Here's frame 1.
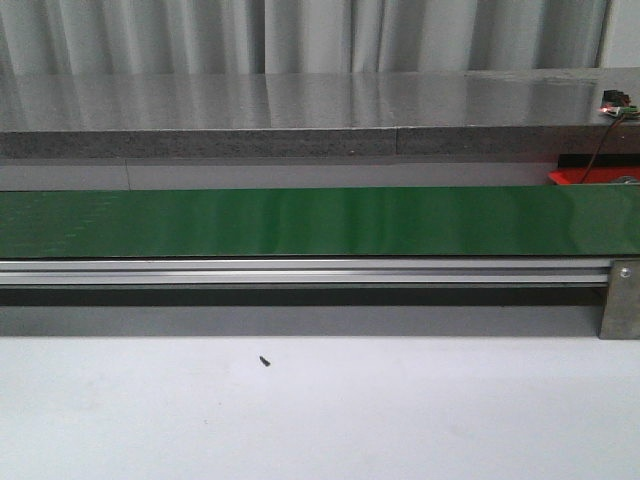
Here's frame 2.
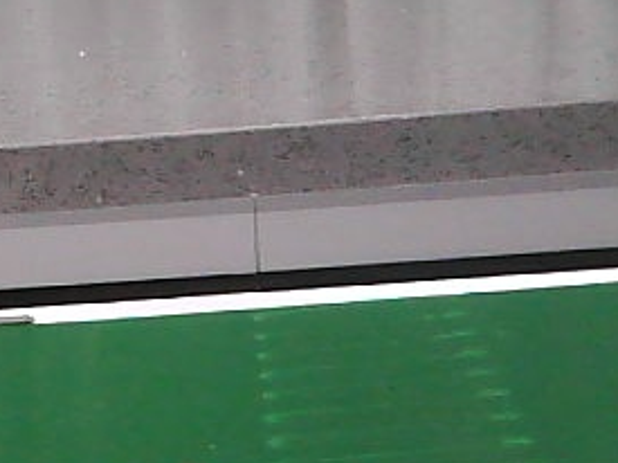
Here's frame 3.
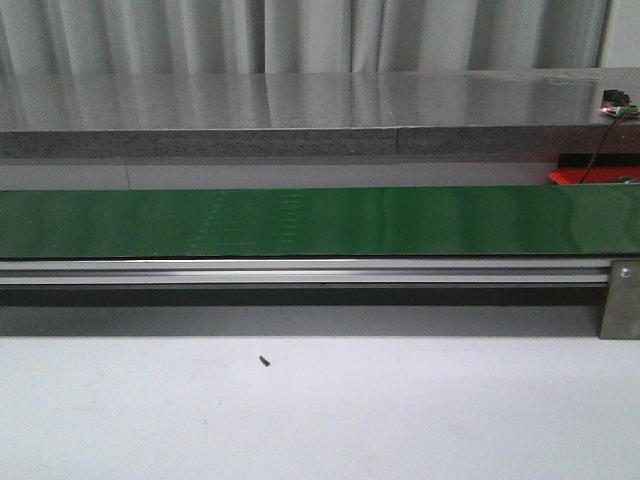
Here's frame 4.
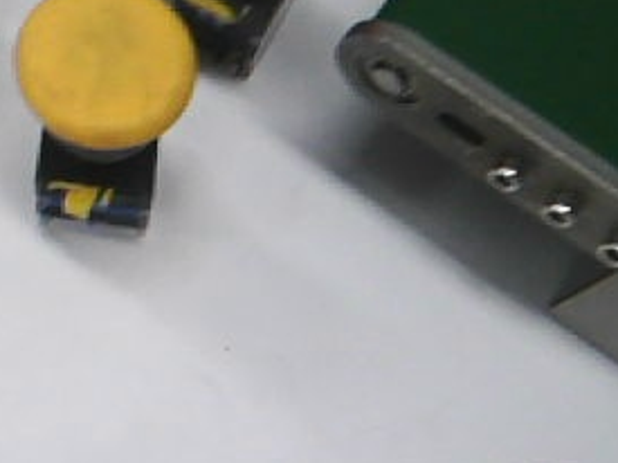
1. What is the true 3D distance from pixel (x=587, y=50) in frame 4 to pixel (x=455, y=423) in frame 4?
3.9 inches
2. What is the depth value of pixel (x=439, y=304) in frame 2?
17.4 inches
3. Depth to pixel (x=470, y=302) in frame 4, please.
12.1 inches
